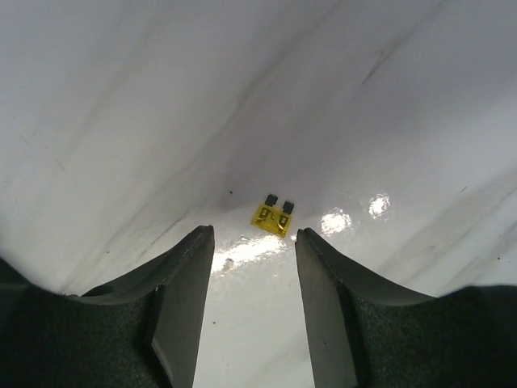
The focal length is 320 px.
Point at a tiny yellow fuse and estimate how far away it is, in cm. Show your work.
Position in the image: (271, 218)
Edges: (258, 208), (290, 221)
Size in pixels = sqrt((290 - 258)^2 + (221 - 208)^2) = 35 px
Real size: about 1.8 cm
Depth = focal length * real size / size in pixels = 320 * 1.8 / 35 = 16.5 cm
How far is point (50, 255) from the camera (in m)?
0.175
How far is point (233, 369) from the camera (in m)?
0.197
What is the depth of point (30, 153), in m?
0.156
